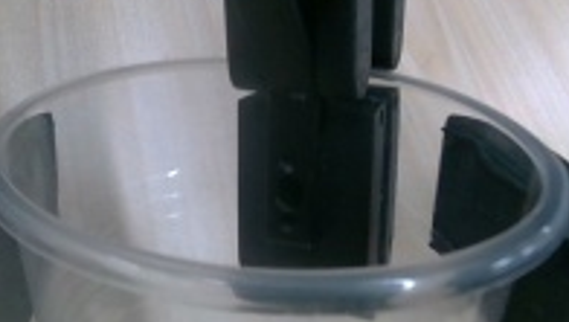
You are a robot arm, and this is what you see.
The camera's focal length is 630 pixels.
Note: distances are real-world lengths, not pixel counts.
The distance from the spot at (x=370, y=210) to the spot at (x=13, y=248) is 6 centimeters.
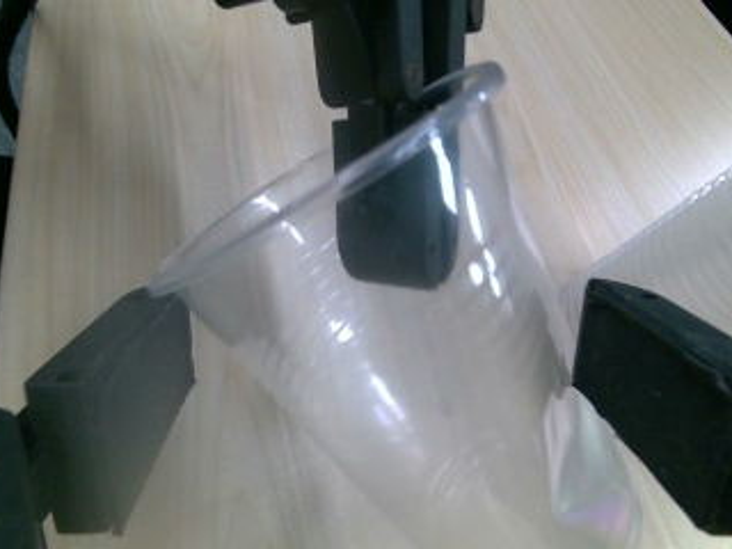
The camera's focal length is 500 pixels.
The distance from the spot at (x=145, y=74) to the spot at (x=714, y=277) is 25 centimeters.
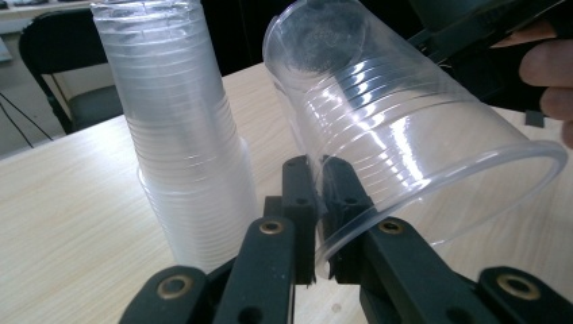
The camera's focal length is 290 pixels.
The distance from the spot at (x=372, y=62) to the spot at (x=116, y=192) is 31 centimeters.
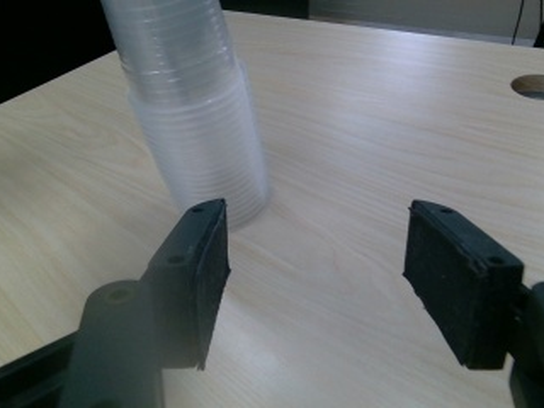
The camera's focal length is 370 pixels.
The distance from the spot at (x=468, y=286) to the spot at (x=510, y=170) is 23 centimeters.
